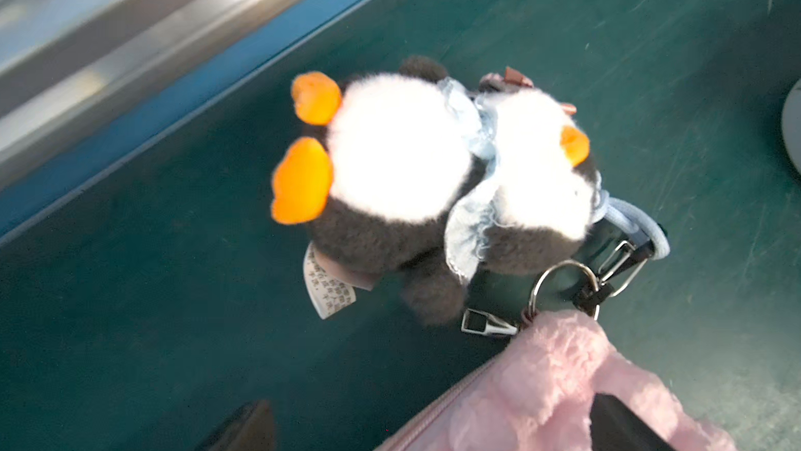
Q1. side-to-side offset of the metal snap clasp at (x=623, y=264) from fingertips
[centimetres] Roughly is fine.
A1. Right: 9 centimeters

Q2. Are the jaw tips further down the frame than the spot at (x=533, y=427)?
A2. No

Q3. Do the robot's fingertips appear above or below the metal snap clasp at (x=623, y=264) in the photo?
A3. Below

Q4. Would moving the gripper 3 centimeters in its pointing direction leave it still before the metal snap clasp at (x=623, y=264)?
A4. Yes

